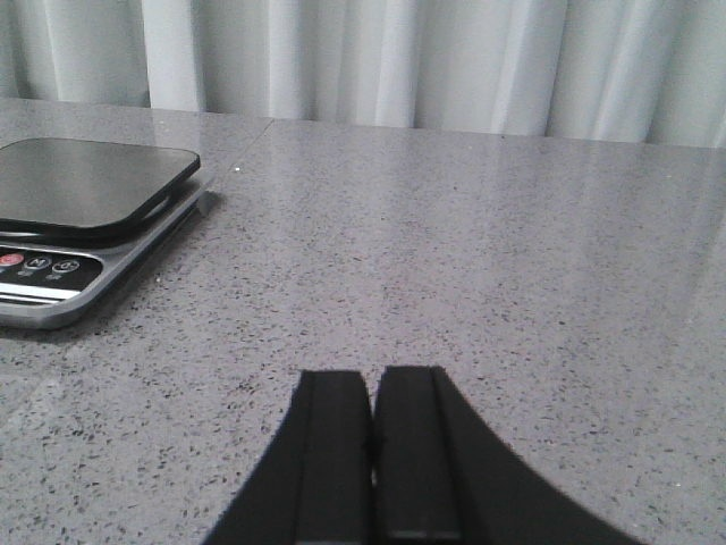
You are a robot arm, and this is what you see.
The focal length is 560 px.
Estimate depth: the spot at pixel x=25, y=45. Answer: 70.2 cm
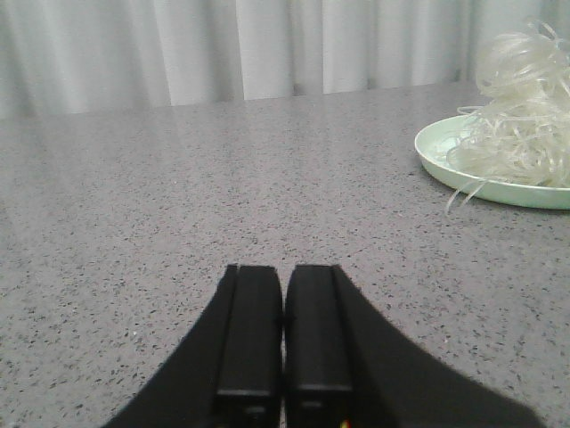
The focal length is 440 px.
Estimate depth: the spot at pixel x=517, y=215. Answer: 29.8 cm
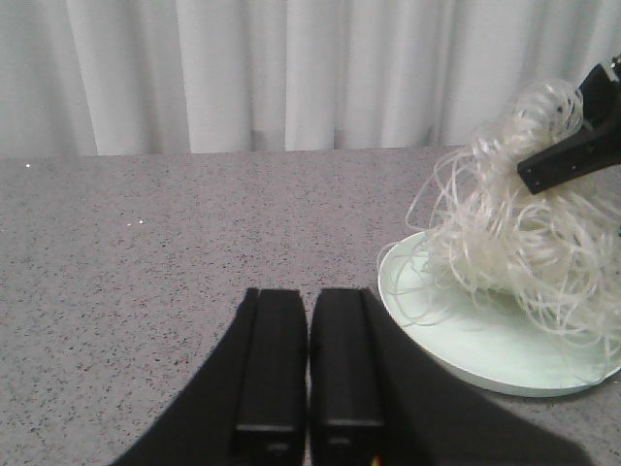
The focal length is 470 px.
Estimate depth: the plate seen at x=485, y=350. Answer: 33.7 cm
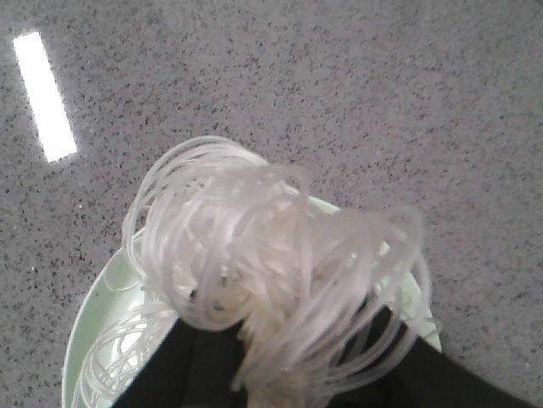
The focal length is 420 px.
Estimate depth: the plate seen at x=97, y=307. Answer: 22.4 cm
